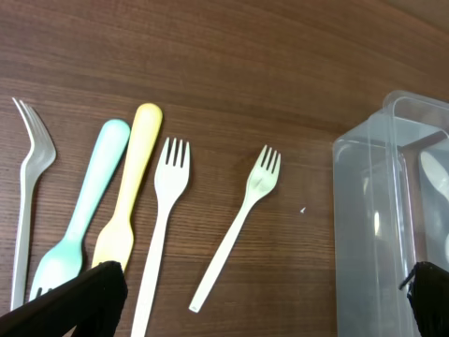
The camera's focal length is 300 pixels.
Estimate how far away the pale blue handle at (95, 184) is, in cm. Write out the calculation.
True size ≈ 10.0 cm
Opposite edges: (75, 240), (120, 120)
Size in the image = √((120 − 75)² + (240 − 120)²) = 128 px
Distance from the camera = focal length × true size / size in the image = 300 × 10.0 / 128 = 23.4 cm
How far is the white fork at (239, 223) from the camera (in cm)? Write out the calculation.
True size ≈ 16.3 cm
Opposite edges: (196, 311), (276, 151)
Size in the image = √((276 − 196)² + (311 − 151)²) = 179 px
Distance from the camera = focal length × true size / size in the image = 300 × 16.3 / 179 = 27.3 cm
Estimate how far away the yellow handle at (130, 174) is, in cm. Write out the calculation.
True size ≈ 10.1 cm
Opposite edges: (118, 217), (152, 104)
Size in the image = √((152 − 118)² + (217 − 104)²) = 118 px
Distance from the camera = focal length × true size / size in the image = 300 × 10.1 / 118 = 25.7 cm
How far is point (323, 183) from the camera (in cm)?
33.1
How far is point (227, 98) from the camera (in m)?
0.309
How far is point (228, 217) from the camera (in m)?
0.280
